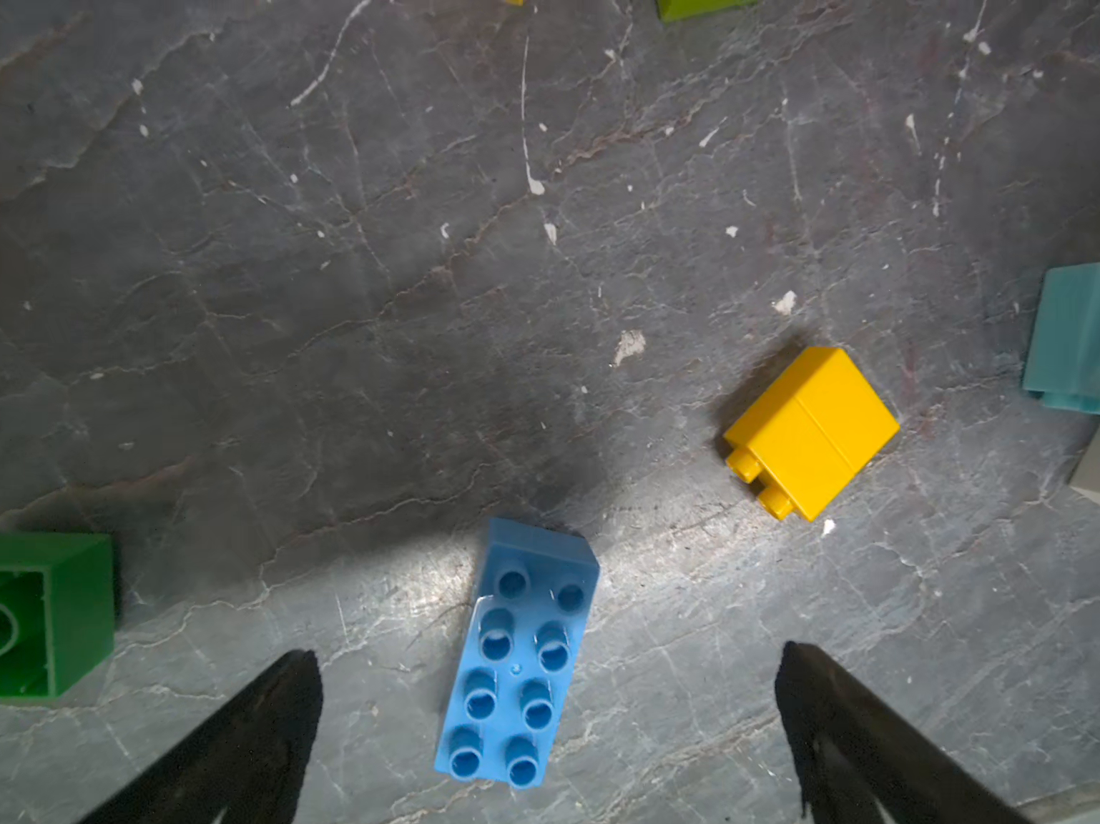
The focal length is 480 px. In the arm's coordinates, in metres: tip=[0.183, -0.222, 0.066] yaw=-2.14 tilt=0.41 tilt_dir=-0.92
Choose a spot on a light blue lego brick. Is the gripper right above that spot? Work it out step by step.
Light blue lego brick: at (539, 576)
Spot straight below the gripper: (530, 598)
Error right in the image ≈ 0.002 m
Error up in the image ≈ 0.006 m
Image right, in the arm's axes = (cos(yaw), sin(yaw)) = (cos(-2.14), sin(-2.14)) = (-0.539, -0.842)
Image up, in the arm's axes = (-sin(yaw), cos(yaw)) = (0.842, -0.539)
Move = error right * image right + error up * image up = 0.002 * (-0.539, -0.842) + 0.006 * (0.842, -0.539) = (0.004, -0.005) m
Goal = tip + move = (0.183, -0.222) + (0.004, -0.005) = (0.187, -0.227) m
Distance to move = sqrt(0.004^2 + (-0.005)^2) = 0.006 m
Lined up (within 0.02 m)? 0.006 < 0.02, so yes
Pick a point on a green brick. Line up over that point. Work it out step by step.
Green brick: at (5, 599)
Spot straight below the gripper: (530, 598)
Error right in the image ≈ -0.124 m
Error up in the image ≈ 0.008 m
Image right, in the arm's axes = (cos(yaw), sin(yaw)) = (cos(-2.14), sin(-2.14)) = (-0.539, -0.842)
Image up, in the arm's axes = (-sin(yaw), cos(yaw)) = (0.842, -0.539)
Move = error right * image right + error up * image up = -0.124 * (-0.539, -0.842) + 0.008 * (0.842, -0.539) = (0.074, 0.100) m
Goal = tip + move = (0.183, -0.222) + (0.074, 0.100) = (0.257, -0.122) m
Distance to move = sqrt(0.074^2 + 0.100^2) = 0.124 m
Lined up before the move (within 0.02 m)? 0.124 >= 0.02, so no
